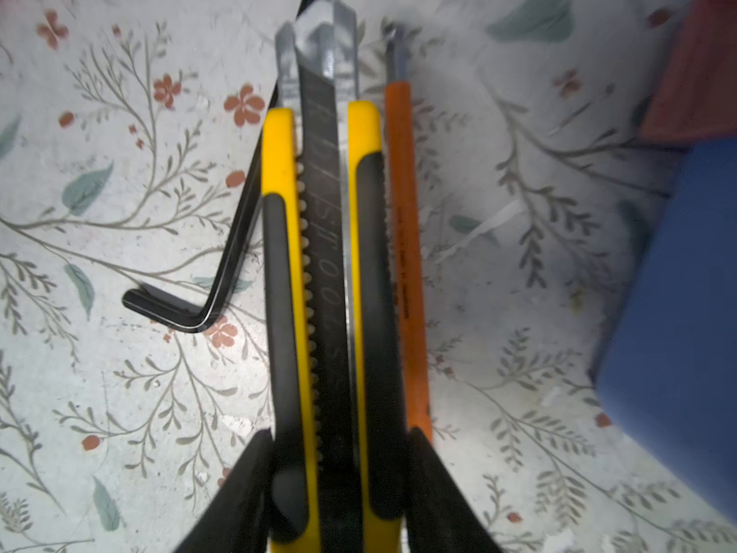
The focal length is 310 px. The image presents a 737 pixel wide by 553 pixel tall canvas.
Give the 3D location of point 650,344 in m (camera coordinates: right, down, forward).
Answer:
(0.100, 0.022, 0.121)

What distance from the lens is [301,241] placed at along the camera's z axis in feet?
0.275

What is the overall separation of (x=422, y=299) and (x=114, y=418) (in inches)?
6.39

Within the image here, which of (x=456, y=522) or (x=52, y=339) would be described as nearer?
(x=456, y=522)

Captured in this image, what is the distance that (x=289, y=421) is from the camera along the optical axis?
0.078 meters

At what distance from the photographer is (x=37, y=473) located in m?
0.150

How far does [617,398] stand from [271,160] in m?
0.150

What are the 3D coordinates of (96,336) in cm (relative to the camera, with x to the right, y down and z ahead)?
(-13.4, 2.8, 14.1)

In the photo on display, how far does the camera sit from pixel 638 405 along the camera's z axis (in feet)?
0.395

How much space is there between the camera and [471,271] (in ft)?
0.458

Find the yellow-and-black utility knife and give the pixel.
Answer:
(324,267)

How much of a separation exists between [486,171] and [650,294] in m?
0.075

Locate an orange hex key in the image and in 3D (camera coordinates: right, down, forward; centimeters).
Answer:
[408, 267], at (1.6, -0.3, 12.9)

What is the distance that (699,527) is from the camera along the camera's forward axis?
0.156 metres

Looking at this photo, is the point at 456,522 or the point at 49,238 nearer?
the point at 456,522

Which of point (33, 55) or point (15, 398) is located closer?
point (33, 55)

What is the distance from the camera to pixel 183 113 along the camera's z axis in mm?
129

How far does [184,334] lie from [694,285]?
7.80 inches

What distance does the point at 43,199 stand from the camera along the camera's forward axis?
13.2 cm
